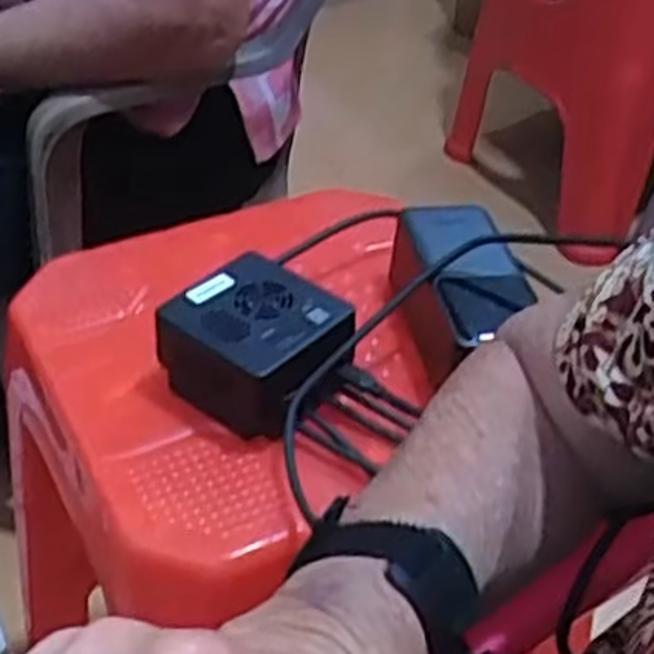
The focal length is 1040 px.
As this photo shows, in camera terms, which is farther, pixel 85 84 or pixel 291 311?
pixel 85 84

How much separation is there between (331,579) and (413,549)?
0.030 metres

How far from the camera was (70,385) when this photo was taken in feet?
1.830

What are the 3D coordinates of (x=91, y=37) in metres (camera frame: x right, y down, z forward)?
(-0.170, -0.208, 0.745)

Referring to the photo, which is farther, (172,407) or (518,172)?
(518,172)

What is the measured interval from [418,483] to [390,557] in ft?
0.146

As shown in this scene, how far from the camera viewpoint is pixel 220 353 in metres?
0.494

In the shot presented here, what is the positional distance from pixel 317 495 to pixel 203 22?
38.7 centimetres

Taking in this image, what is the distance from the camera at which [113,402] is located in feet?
1.782

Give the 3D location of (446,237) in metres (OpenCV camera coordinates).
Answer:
(0.068, -0.051, 0.602)

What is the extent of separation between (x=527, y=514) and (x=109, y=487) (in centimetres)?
21.7

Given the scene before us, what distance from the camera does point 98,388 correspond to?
554mm

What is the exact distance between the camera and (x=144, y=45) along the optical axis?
73.3cm

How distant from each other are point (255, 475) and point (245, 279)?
104mm

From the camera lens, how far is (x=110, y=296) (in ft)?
1.995

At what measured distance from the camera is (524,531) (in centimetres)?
37.6

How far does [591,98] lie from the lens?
1302mm

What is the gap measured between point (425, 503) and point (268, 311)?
0.193 metres

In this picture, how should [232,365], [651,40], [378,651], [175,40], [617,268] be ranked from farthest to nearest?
[651,40], [175,40], [232,365], [617,268], [378,651]

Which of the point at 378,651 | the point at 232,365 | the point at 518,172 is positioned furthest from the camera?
the point at 518,172

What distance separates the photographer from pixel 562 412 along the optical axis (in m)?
0.391

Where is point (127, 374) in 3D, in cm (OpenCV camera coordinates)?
(-10.9, 2.6, 55.9)

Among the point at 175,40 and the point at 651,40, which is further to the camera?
the point at 651,40
